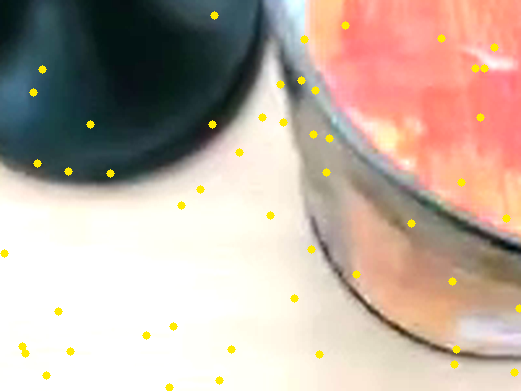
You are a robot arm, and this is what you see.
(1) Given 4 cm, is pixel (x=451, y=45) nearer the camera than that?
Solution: Nope.
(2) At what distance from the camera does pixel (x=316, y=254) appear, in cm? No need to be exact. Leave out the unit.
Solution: 17
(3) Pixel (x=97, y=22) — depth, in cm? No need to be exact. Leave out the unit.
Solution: 17
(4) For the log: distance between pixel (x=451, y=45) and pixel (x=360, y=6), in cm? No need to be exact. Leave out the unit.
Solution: 1
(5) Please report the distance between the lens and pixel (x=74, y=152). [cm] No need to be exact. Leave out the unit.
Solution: 17
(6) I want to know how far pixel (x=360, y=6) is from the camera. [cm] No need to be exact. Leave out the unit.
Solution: 10
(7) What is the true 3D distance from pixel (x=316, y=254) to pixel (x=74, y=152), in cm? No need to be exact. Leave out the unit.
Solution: 5
